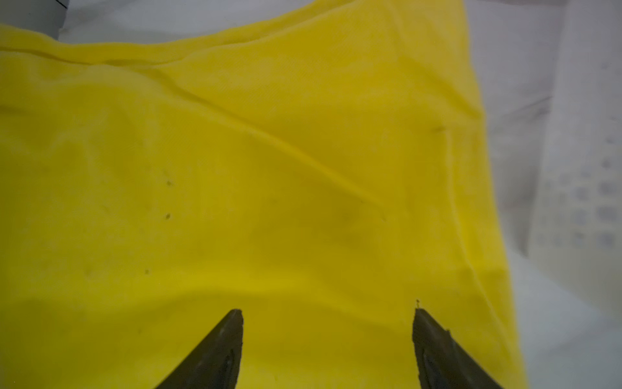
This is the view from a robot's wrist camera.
Current distance from fingertips to the cloth seen at [258, 168]? roughly 0.100 m
